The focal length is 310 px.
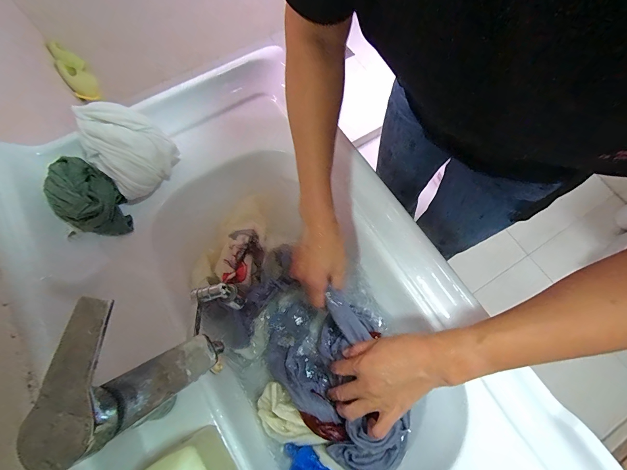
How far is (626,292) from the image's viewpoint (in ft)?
0.85

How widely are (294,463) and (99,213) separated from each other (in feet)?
1.45

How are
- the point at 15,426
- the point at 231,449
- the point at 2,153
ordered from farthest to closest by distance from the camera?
1. the point at 2,153
2. the point at 231,449
3. the point at 15,426

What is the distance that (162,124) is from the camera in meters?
0.49

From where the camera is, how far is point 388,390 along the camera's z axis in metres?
0.36

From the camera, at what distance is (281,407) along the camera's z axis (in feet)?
1.45

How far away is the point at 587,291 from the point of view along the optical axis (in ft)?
0.93

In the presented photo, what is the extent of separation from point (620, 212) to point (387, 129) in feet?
4.25

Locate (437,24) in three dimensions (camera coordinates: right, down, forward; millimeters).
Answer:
(150, -254, 376)

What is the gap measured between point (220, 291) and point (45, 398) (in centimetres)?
17.0

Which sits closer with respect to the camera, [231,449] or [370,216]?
[231,449]

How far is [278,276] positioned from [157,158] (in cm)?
25.9

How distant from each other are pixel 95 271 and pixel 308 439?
0.37 m

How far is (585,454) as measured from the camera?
0.36 metres

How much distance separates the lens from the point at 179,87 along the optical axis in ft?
1.67

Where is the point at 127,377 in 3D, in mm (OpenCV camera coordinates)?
(-168, 129, 282)

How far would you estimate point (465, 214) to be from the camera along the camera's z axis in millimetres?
602

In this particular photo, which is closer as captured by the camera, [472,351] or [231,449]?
[472,351]

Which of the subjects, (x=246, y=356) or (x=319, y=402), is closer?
(x=319, y=402)

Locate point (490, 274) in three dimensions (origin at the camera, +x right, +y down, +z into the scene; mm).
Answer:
(715, 158, 1258)

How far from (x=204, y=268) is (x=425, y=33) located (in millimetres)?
454

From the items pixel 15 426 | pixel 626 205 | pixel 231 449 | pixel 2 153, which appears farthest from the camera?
pixel 626 205

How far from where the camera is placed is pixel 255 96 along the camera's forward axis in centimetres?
53.4
